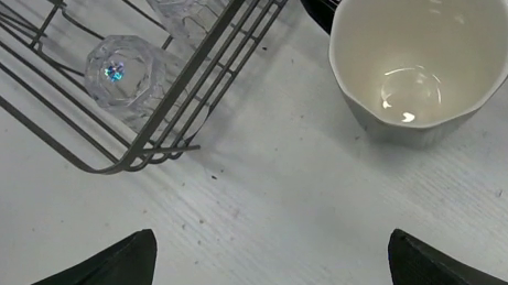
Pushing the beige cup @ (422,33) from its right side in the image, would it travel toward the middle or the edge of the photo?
the middle
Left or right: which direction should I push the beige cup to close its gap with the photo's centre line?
left
